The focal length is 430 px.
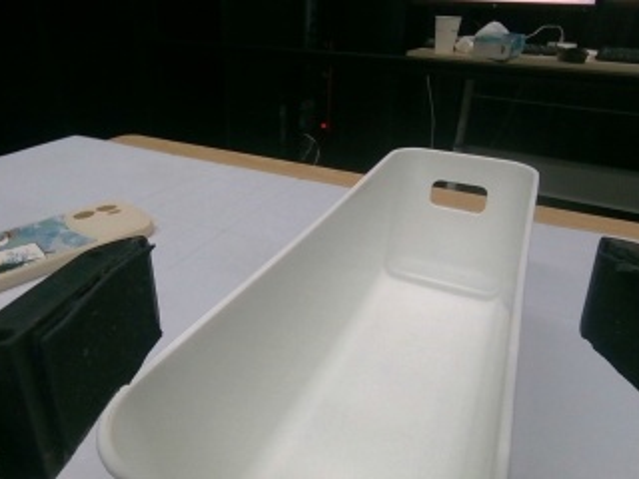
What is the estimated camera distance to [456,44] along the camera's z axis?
1.298m

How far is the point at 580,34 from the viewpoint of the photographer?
148.9cm

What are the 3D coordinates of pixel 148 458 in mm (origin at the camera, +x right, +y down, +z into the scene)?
(-51, 66, 131)

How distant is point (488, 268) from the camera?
31.6cm

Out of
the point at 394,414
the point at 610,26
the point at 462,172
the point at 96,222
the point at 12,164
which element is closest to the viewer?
the point at 394,414

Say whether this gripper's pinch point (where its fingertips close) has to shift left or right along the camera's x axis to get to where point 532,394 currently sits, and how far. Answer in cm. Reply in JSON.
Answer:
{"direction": "right", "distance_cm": 10.8}

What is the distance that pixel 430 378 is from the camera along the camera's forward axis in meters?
0.250

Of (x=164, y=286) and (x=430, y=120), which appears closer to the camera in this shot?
(x=164, y=286)

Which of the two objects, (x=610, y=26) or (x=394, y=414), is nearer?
(x=394, y=414)

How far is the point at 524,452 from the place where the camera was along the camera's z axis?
21.0 centimetres

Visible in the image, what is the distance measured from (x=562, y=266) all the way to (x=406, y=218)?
0.147m

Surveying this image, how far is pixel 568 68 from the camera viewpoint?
100.4cm

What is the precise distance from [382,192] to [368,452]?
0.528ft

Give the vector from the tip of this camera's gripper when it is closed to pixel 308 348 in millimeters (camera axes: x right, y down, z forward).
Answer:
(-18, 49, 119)

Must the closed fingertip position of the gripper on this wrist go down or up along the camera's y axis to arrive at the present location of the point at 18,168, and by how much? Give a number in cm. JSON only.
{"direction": "up", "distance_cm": 9.6}

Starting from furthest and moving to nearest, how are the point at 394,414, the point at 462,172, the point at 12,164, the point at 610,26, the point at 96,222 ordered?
the point at 610,26, the point at 12,164, the point at 96,222, the point at 462,172, the point at 394,414

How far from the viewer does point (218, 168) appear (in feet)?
1.819

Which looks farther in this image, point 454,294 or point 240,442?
point 454,294

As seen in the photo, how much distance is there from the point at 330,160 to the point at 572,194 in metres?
1.081

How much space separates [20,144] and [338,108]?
1.301 m

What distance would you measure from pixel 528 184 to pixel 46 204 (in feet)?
1.482

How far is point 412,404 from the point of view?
234mm

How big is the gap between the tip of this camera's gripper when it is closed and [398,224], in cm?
22.4

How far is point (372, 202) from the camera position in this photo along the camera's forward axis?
277 mm

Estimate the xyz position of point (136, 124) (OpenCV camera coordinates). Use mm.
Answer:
(-683, -431, 1639)

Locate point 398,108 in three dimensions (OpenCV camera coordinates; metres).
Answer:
(0.321, -0.530, 1.747)

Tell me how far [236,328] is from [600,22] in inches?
71.59
